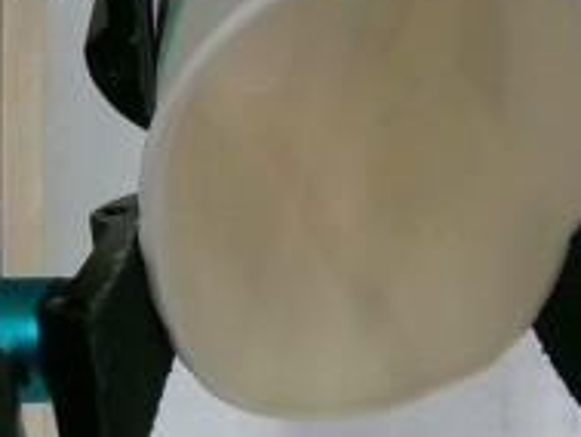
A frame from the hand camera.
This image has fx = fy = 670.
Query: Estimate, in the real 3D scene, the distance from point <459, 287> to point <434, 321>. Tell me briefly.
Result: The segment joining point <459, 287> and point <434, 321> has a length of 0.6cm.
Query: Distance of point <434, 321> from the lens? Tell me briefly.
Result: The z-distance from the camera to point <434, 321> is 10.2cm.
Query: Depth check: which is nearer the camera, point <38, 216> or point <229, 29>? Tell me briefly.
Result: Comparing how far point <38, 216> and point <229, 29> are from the camera, the nearer is point <229, 29>.
